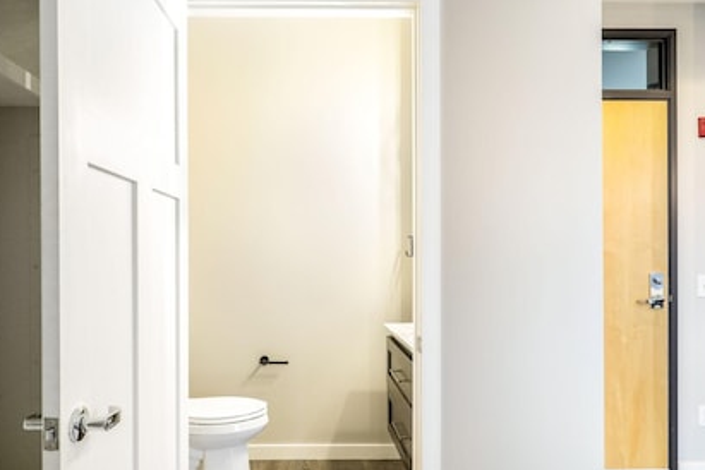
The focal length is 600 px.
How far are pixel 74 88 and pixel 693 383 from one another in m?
3.38

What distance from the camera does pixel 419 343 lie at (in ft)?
6.79

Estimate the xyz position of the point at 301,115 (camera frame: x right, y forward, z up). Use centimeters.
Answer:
(-31, 357, 70)

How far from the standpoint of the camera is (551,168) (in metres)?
2.10

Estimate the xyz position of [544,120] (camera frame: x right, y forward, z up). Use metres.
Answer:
(0.65, 2.10, 0.38)

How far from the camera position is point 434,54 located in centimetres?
207

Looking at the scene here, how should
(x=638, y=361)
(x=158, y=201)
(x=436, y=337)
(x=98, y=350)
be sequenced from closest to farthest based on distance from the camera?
(x=98, y=350), (x=158, y=201), (x=436, y=337), (x=638, y=361)

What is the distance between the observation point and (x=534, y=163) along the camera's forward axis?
6.88 feet

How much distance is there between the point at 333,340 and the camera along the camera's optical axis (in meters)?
3.54

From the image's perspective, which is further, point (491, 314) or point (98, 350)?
point (491, 314)

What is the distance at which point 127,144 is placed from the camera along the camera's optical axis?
4.43ft

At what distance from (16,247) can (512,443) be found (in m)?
1.79

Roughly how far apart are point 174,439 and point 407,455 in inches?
47.4

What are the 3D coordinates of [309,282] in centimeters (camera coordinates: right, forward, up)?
(-26, 355, -28)

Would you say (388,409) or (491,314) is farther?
(388,409)

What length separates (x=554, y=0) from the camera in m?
2.11

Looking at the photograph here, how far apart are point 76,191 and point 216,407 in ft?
6.62

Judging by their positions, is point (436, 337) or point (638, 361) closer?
point (436, 337)

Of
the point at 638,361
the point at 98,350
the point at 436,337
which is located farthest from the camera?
the point at 638,361

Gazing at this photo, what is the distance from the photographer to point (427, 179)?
81.0 inches

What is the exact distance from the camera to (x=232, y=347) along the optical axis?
3.49 metres

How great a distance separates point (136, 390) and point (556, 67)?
1688mm

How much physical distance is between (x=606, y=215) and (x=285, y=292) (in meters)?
1.83
